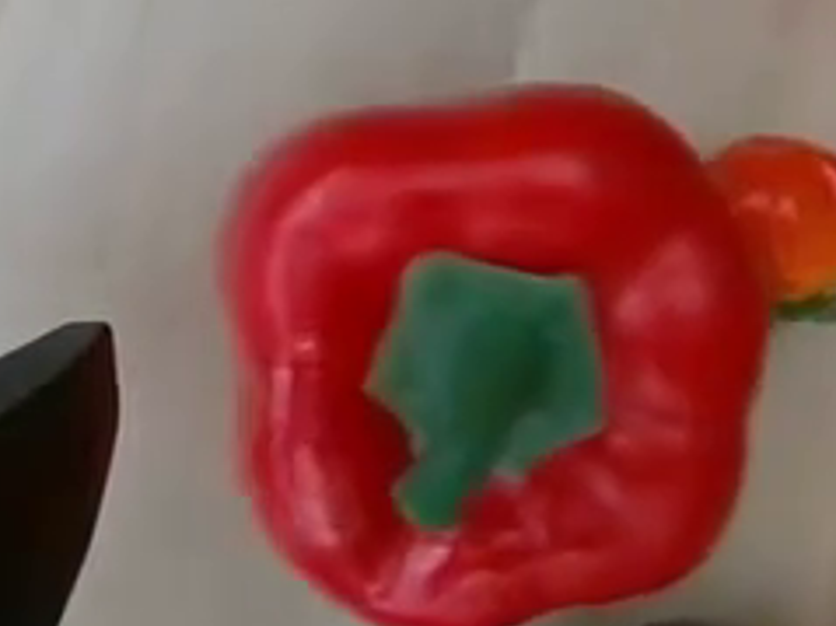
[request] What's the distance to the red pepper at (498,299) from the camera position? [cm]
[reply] about 13.8 centimeters
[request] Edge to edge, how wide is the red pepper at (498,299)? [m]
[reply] about 0.068 meters
